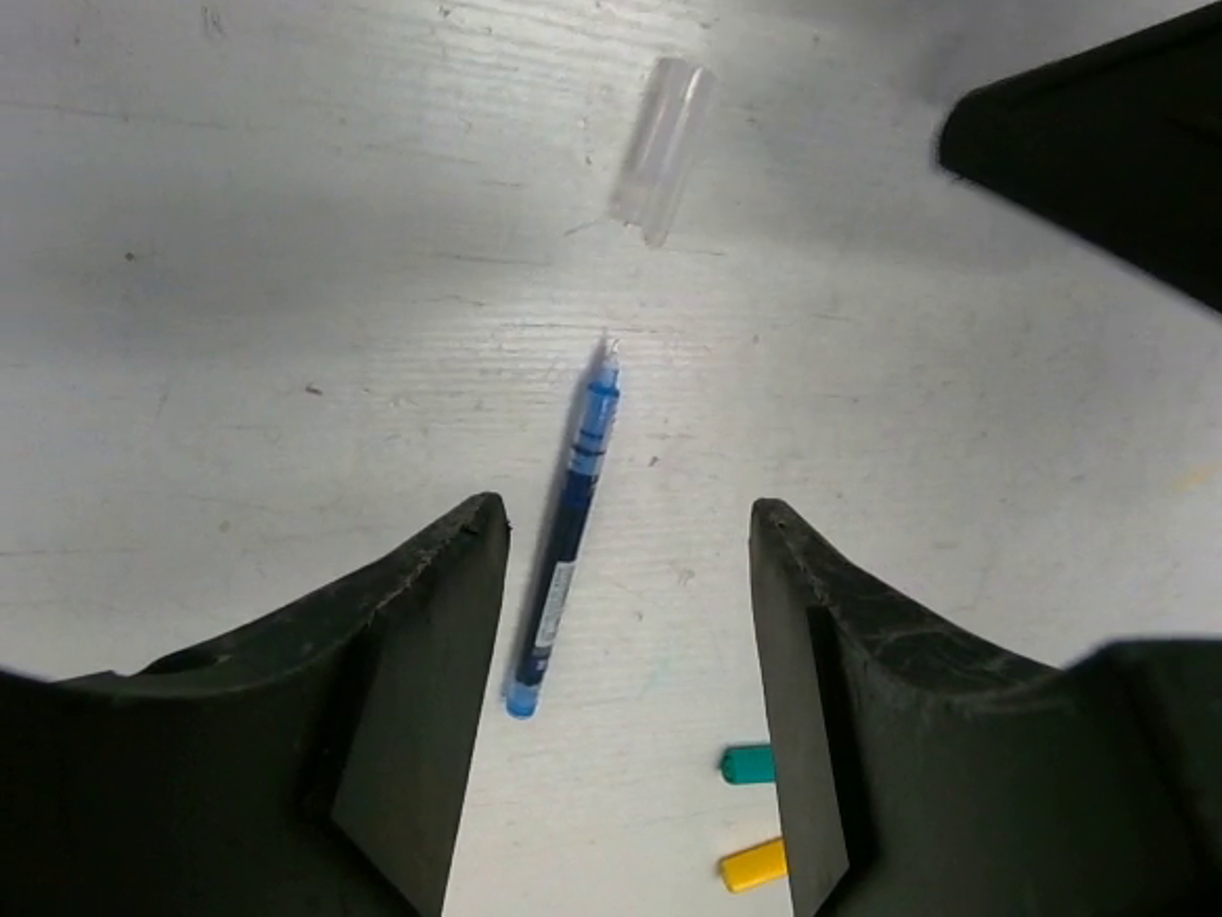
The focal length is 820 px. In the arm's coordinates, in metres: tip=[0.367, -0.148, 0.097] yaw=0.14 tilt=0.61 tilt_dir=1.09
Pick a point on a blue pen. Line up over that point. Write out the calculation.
Blue pen: at (601, 392)
Spot straight below the gripper: (524, 376)
Offset right in the picture ≈ 0.019 m
Offset up in the picture ≈ -0.006 m
Picture right, in the arm's axes = (cos(yaw), sin(yaw)) = (cos(0.14), sin(0.14)) = (0.990, 0.140)
Picture up, in the arm's axes = (-sin(yaw), cos(yaw)) = (-0.140, 0.990)
Move = offset right × picture right + offset up × picture up = 0.019 × (0.990, 0.140) + (-0.006) × (-0.140, 0.990) = (0.020, -0.003) m
New position = tip + move = (0.367, -0.148) + (0.020, -0.003) = (0.387, -0.151) m
Length of the move = √(0.020² + (-0.003)²) = 0.02022 m
Lined up already (within 0.02 m)? 0.02022 ≥ 0.02, so no
